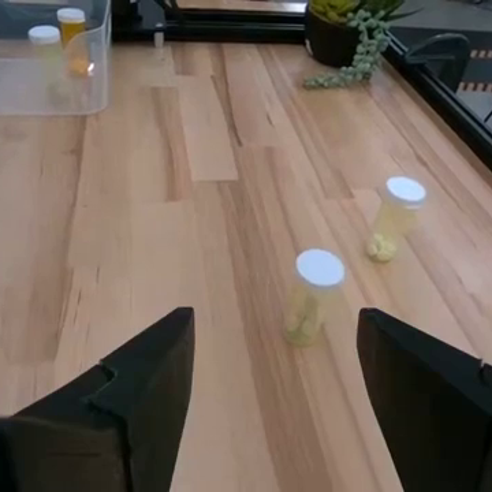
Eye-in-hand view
[request] In the robot's view, is the bottle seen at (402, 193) narrower than 1 cm?
[reply] No
[request] In relation to the white cap seen at (317, 264), is the bottle right or left in the image?
[reply] right
[request] Is the white cap seen at (317, 264) more than 1 cm in width?
[reply] Yes
